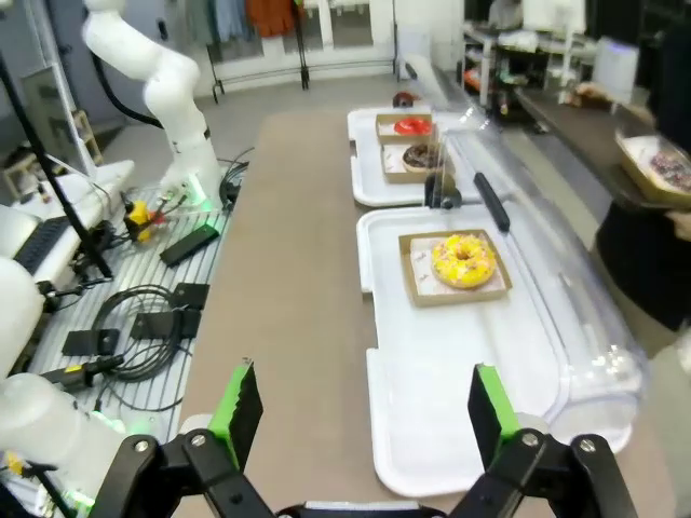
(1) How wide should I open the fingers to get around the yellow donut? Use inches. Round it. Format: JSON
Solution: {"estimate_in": 4}
